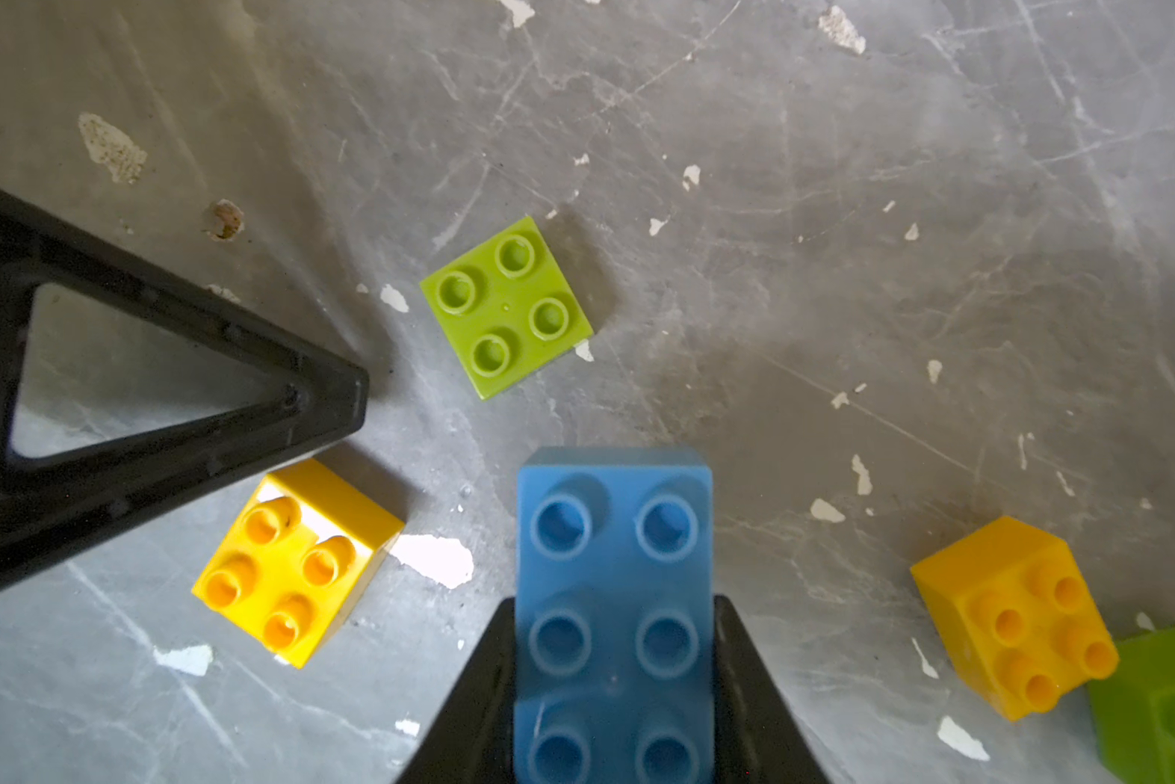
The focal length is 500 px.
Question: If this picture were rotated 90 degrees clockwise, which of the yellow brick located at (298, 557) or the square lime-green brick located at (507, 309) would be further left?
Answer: The yellow brick.

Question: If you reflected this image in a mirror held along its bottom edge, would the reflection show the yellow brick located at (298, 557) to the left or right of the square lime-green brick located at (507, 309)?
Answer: Left.

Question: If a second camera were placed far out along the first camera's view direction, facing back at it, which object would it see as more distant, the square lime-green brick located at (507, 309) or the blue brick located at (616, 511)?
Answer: The blue brick.

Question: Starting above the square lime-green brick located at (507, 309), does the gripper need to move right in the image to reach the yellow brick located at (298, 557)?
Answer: No.

